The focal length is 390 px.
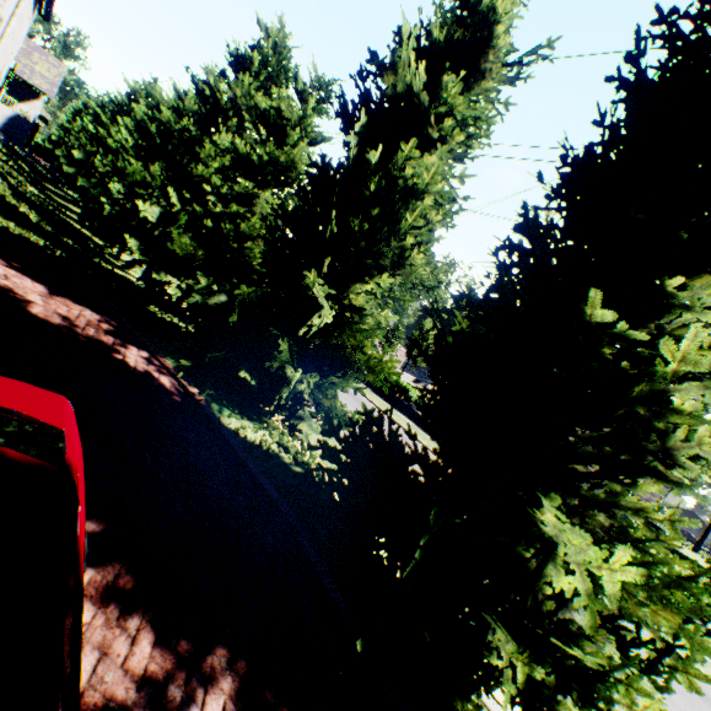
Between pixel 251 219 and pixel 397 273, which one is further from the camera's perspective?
pixel 251 219

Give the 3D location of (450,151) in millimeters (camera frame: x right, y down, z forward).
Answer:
(2124, -4585, 8718)

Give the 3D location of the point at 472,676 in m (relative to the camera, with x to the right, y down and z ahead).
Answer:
(0.98, 2.69, 3.34)

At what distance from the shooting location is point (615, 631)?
4.25 metres

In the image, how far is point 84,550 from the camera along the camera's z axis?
2.28m

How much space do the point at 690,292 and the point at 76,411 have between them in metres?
6.97

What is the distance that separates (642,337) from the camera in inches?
131

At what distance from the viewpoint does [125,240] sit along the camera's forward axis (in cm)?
1542

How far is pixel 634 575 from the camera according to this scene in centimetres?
277

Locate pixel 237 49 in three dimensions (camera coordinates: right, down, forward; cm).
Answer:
(-447, -1161, 1476)

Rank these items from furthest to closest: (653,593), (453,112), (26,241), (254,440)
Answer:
(26,241) > (453,112) > (254,440) > (653,593)

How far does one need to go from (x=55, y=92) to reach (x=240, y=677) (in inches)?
2416

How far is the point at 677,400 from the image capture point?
334cm

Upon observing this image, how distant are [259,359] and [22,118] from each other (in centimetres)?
5530

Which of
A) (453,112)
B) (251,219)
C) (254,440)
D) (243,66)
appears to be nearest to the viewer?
(254,440)

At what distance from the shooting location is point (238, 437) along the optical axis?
6.55 m

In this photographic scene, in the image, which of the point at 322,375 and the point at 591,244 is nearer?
the point at 591,244

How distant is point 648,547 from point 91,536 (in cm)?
502

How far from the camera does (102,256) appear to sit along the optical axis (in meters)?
17.3

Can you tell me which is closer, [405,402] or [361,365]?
[361,365]

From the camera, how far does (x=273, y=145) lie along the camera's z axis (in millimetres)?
12342

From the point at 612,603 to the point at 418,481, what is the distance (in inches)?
106

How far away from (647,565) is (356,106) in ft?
31.4
